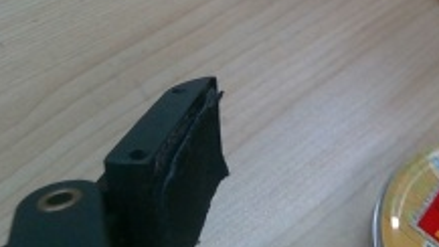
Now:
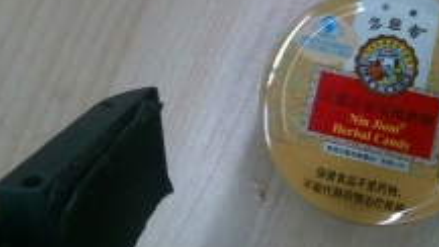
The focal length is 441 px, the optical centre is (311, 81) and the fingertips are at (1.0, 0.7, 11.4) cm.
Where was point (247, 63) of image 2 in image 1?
[373, 162]
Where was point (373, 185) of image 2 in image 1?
out of view
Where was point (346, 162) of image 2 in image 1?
out of view
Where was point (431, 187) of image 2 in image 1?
out of view
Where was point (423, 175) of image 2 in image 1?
out of view
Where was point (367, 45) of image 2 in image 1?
out of view
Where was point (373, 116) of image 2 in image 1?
out of view
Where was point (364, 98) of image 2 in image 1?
out of view
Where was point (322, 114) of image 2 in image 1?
[432, 218]
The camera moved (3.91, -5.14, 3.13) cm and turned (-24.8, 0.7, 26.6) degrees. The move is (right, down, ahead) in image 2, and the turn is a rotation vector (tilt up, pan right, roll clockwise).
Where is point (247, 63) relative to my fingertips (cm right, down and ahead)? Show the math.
Match in image 1: (373, 162)
Lens distortion: small
Without the rotation = (373, 162) rotated by (24.8, -0.7, -26.6) degrees = (355, -62)
Disparity in y = -62 - 63 = -125 px
Pixels from centre = -62 - 81 = -143 px
Depth = (focal length * move down - pixels from centre * move ahead) / disparity = (441 * (-5.14) - (-143) * 3.13) / (-125) = (-2266.74 - (-447.59)) / (-125) = -1819.15 / (-125) = 14.6 cm
Right of the camera = (x - centre x) * depth / focal length = (247 - 311) * 14.6 / 441 = -2.1 cm
Down from the camera = (y - centre y) * depth / focal length = (63 - 81) * 14.6 / 441 = -0.6 cm
Offset = (right, down, depth) - fingertips = (-2.1, -0.6, 14.6) - (1.0, 0.7, 11.4) = (-3.1, -1.3, 3.2) cm
Is that point where the fingertips would close? no
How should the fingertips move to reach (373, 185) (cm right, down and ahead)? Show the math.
Match in image 1: out of view, so can't triangulate
Depth: about 12.4 cm
Right of the camera = (x - centre x) * depth / focal length = (373 - 311) * 12.4 / 441 = 1.7 cm
Down from the camera = (y - centre y) * depth / focal length = (185 - 81) * 12.4 / 441 = 2.9 cm
Offset = (right, down, depth) - fingertips = (1.7, 2.9, 12.4) - (1.0, 0.7, 11.4) = (0.7, 2.2, 1.0) cm
Is that point where the fingertips would close? no
